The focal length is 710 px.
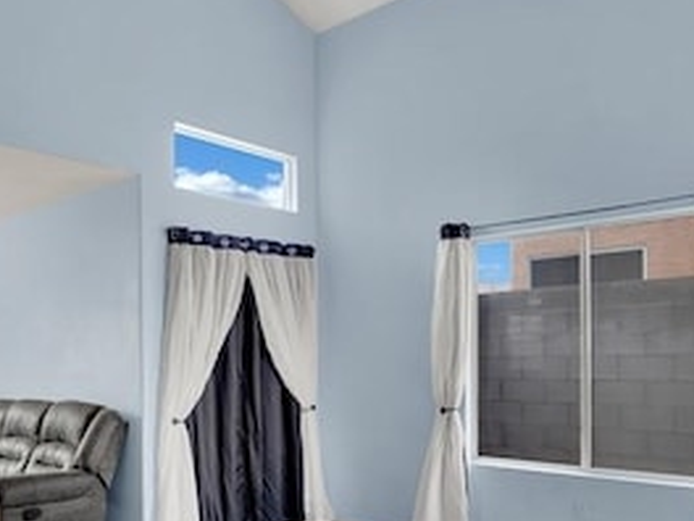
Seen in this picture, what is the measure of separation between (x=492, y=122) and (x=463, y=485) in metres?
2.44

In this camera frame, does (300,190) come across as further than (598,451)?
Yes

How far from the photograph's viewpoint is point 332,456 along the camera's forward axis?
5.58 metres

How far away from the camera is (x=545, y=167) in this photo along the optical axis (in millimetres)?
4851

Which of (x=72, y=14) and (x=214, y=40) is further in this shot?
(x=214, y=40)

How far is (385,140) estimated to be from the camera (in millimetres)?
5610

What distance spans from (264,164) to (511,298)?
213 cm

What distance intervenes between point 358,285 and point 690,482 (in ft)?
8.44

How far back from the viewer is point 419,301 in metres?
5.30

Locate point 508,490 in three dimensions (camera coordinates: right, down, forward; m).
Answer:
(1.05, 1.54, 4.71)

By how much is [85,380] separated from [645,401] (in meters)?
3.67

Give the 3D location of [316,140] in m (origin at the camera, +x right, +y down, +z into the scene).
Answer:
(-0.29, -0.93, 6.02)

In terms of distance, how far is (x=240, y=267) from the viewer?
5.06m

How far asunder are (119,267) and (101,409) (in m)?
0.96

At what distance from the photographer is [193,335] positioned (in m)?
4.66

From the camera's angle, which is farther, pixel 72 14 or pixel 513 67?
pixel 513 67

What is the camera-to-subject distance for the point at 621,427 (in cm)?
449

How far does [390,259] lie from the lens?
5.47 meters

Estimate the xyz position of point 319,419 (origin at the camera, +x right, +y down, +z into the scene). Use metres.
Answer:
(-0.24, 1.30, 5.66)

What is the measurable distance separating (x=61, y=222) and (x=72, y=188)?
1.43 feet

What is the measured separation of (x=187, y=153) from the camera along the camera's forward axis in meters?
5.02
